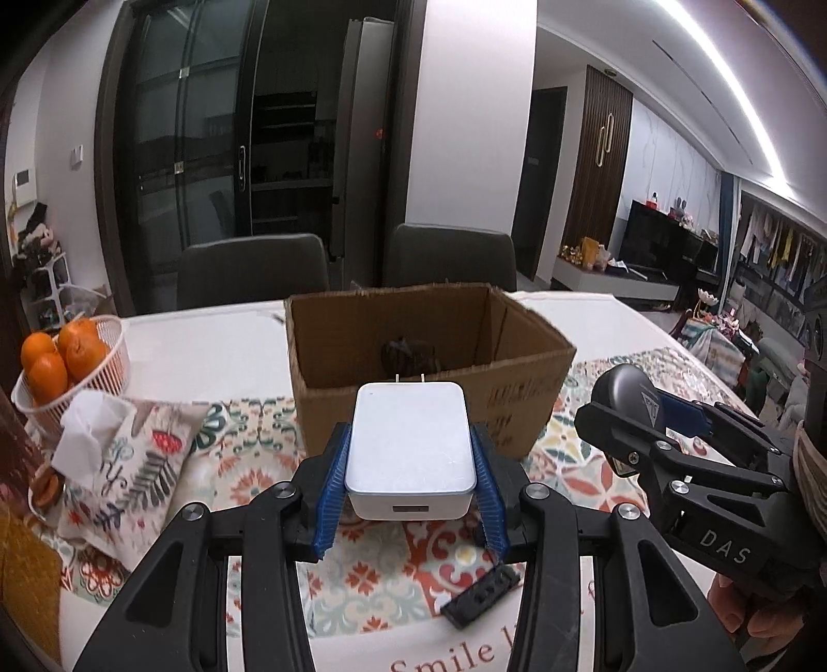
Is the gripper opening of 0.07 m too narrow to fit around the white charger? Nope.
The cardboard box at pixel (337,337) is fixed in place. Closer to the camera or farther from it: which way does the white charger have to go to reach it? Farther.
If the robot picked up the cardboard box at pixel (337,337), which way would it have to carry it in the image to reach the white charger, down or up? Down.
